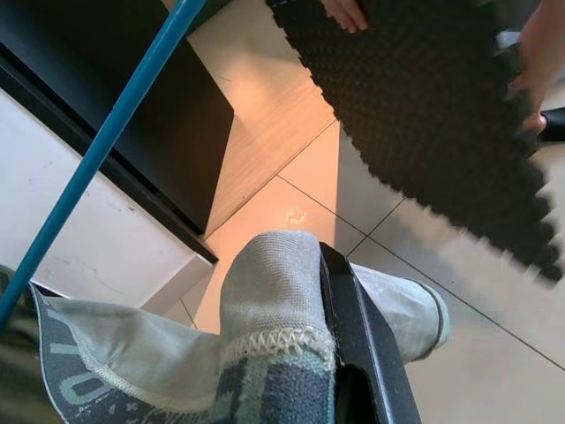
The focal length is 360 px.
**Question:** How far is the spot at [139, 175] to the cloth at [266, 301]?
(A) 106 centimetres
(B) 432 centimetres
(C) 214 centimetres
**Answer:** (A)

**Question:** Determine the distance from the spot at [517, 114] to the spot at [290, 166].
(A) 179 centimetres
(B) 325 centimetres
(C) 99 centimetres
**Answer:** (C)

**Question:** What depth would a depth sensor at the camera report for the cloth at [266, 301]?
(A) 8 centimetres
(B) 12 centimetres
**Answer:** (A)

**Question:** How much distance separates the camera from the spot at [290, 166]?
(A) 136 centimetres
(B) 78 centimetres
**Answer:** (A)

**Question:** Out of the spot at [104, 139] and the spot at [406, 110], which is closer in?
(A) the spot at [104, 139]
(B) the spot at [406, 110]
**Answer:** (A)

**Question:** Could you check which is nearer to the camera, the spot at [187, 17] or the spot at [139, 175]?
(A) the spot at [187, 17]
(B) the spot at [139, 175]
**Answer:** (A)

